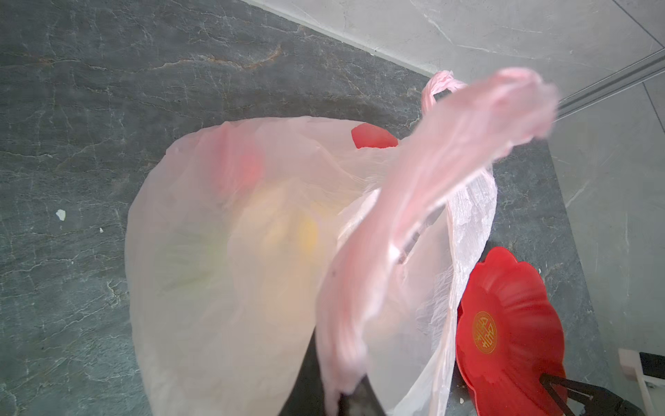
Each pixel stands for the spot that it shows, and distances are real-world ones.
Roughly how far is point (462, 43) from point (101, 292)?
666mm

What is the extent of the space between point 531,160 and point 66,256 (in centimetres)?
87.3

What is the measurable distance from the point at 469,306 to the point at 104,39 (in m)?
0.621

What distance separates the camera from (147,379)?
0.691 feet

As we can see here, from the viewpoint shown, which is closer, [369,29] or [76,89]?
[76,89]

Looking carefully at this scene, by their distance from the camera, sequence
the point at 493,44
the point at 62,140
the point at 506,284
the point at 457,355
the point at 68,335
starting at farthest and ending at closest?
the point at 493,44 > the point at 506,284 > the point at 457,355 > the point at 62,140 > the point at 68,335

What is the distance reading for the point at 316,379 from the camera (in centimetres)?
6.5

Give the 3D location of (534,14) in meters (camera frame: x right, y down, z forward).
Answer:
(0.375, -0.314, 0.428)

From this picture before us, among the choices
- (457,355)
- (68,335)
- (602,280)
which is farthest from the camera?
(602,280)

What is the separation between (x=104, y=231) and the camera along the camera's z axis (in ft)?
0.758

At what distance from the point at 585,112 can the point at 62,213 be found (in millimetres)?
1062

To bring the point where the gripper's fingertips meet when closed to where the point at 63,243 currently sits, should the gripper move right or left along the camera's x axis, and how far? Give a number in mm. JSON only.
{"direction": "left", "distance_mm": 250}

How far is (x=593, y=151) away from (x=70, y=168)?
1.034m

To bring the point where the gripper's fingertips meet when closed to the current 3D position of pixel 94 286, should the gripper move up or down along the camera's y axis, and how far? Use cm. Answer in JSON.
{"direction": "down", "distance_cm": 2.7}

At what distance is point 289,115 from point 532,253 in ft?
1.879

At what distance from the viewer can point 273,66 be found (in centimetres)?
35.6

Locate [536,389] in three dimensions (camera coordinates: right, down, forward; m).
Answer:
(0.327, 0.288, 0.373)

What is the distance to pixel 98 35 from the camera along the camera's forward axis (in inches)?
10.69

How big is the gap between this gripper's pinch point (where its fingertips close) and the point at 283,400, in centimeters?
17.3

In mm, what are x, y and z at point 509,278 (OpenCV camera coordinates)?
(325, 139, 425)

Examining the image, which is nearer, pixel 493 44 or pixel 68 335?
pixel 68 335

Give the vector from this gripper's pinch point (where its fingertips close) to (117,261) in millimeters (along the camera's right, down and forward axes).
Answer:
(-211, 9, 136)

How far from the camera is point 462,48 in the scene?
48.6cm

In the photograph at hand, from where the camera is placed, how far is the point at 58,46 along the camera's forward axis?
0.253m

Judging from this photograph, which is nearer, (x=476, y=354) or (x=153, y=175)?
(x=153, y=175)

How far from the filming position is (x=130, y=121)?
0.263 metres

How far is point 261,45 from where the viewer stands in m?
0.356
